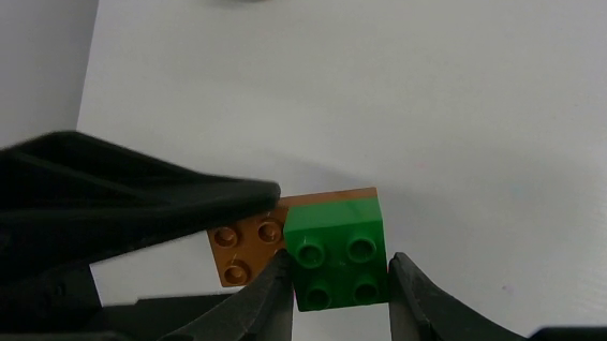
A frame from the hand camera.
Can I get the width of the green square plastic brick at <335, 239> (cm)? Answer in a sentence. A grasp on the green square plastic brick at <335, 239> requires a jaw opening of about 2.8 centimeters.
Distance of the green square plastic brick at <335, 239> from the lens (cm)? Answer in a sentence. Relative to the camera, the green square plastic brick at <335, 239> sits at a depth of 13.2 centimeters.
